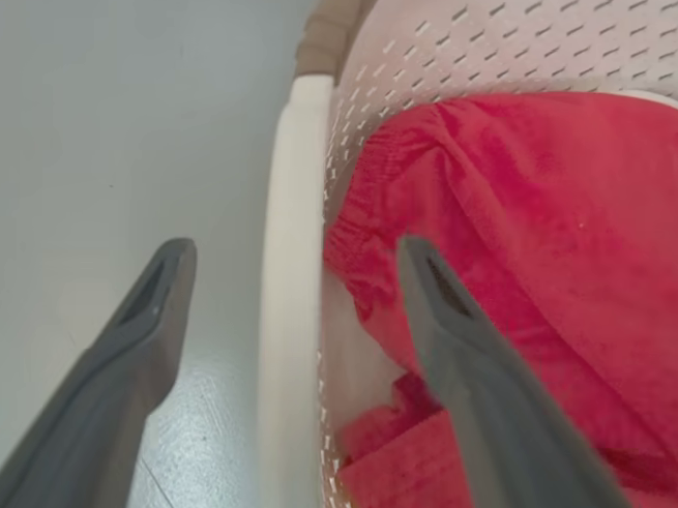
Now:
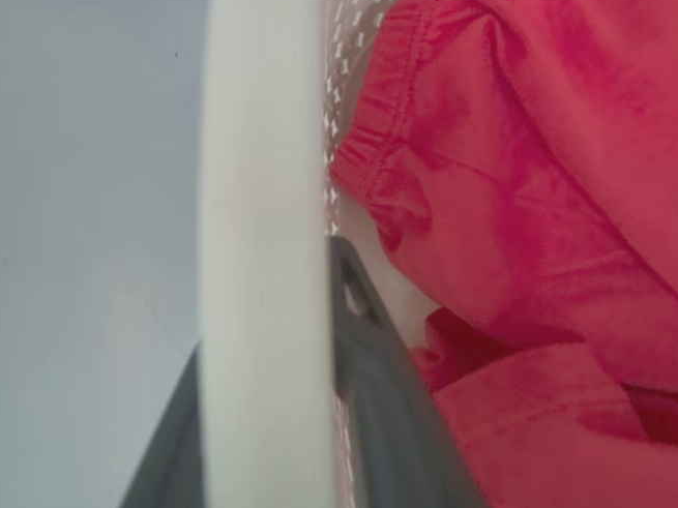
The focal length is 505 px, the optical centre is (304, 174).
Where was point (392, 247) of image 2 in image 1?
[366, 317]
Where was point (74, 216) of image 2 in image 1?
[109, 281]
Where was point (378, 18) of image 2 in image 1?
[360, 140]
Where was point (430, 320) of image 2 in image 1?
[396, 383]
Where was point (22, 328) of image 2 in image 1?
[51, 375]
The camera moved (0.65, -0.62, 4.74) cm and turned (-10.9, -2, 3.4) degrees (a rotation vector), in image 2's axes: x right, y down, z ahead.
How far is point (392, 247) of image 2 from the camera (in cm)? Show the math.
In image 1: (366, 317)
Lens distortion: small
Corrected for the turn = (366, 317) rotated by (10.9, 2, -3.4) degrees = (387, 214)
Parallax in y = 214 - 247 = -33 px
Pixels from centre = 214 - 174 = 40 px
Depth = (focal length * move down - pixels from centre * move ahead) / parallax = (505 * (-0.62) - 40 * 4.74) / (-33) = (-313.1 - 189.6) / (-33) = -502.7 / (-33) = 15.2 cm
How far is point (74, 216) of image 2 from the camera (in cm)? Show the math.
In image 1: (109, 281)
Lens distortion: small
Corrected for the turn = (109, 281) rotated by (10.9, 2, -3.4) degrees = (137, 193)
Parallax in x = 137 - 74 = 63 px
Pixels from centre = 137 - 304 = -167 px
Depth = (focal length * move right - pixels from centre * move ahead) / parallax = (505 * 0.65 - (-167) * 4.74) / 63 = (328.25 - (-791.58)) / 63 = 1119.83 / 63 = 17.8 cm
